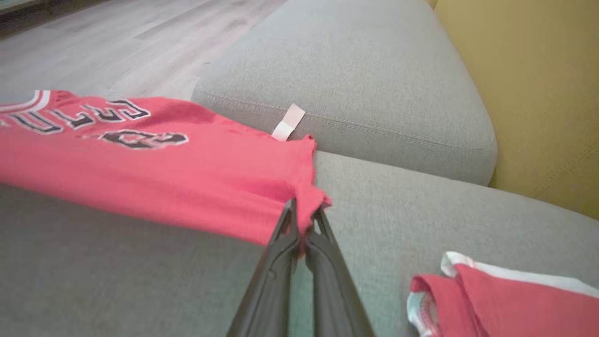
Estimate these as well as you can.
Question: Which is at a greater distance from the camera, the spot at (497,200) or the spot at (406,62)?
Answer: The spot at (406,62) is further.

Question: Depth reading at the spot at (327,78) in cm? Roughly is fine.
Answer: 39 cm, roughly.

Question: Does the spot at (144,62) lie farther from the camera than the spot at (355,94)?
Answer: yes

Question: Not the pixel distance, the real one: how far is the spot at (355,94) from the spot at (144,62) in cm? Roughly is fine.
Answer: ~124 cm

